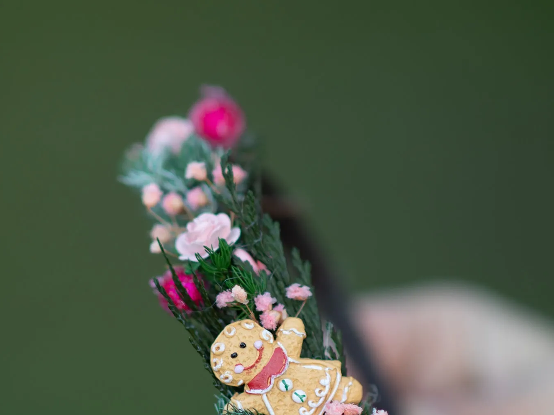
Find the real distance, not the image one, between the gingerbread man cookie at (279, 375) and the floral headband at (283, 366).
0.2 cm
how far away is the floral headband from the camera in this shot
24.3 cm
Can you tell how far the gingerbread man cookie is from the camera?
24.3 cm
